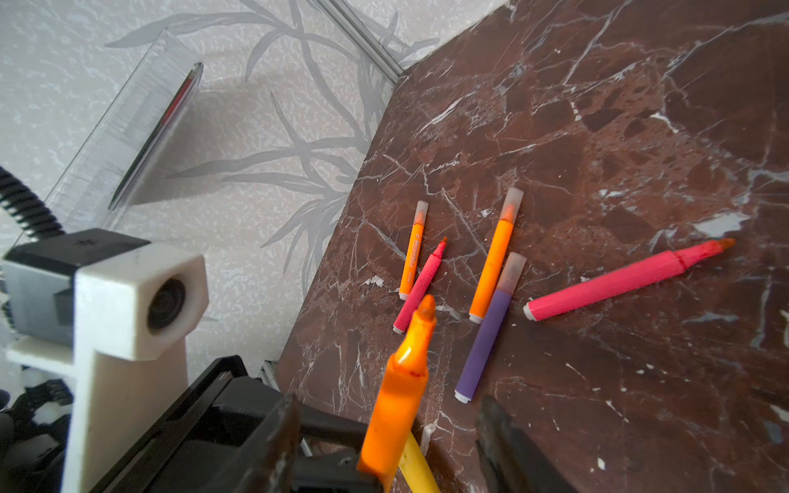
Query: Suppose a sound pulse were emitted from the camera. Which would it hit later, the smaller capped orange pen at pixel (413, 252) or the capped purple pen at pixel (491, 329)?
Result: the smaller capped orange pen
Query: Lowering the maximum range of a depth filter until one of the capped purple pen at pixel (491, 329) or the smaller capped orange pen at pixel (413, 252) is dropped, which goes first?
Result: the smaller capped orange pen
